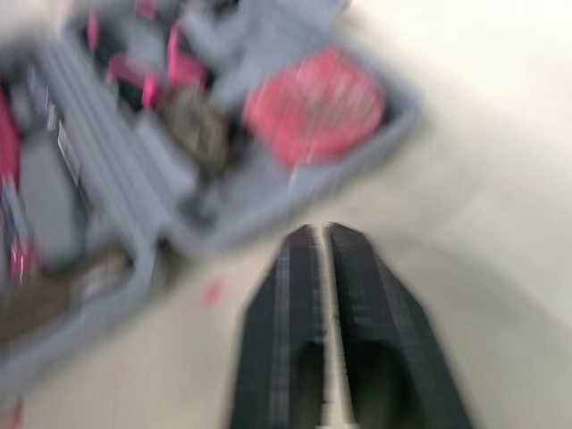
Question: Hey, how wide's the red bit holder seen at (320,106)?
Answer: 0.057 m

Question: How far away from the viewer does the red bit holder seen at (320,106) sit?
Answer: 0.151 m

